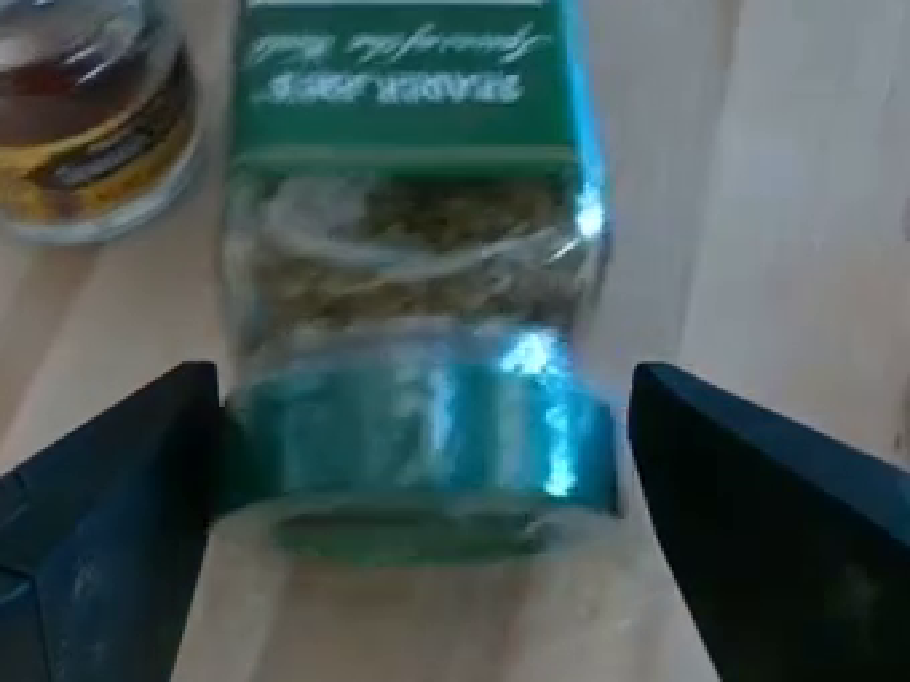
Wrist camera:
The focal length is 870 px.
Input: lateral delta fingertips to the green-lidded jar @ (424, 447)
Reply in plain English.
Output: 0.3 centimetres to the left, more or less.
